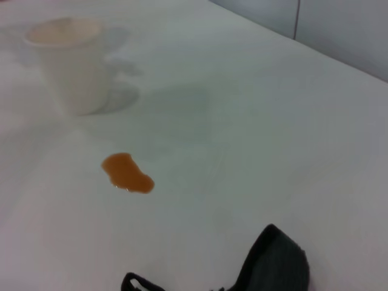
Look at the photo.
Measured point to point, the stain at (127, 172) and the cup at (69, 63) are 12.0cm apart.
Measured from the camera, the stain at (127, 172) is 31.6cm away.
From the viewpoint of this photo, the cup at (69, 63) is 34.5cm away.
Comparing how far the spot at pixel (219, 108) and the spot at pixel (51, 45) are from the camera, the farther is the spot at pixel (219, 108).
The spot at pixel (79, 155) lies at roughly 33.7cm from the camera.
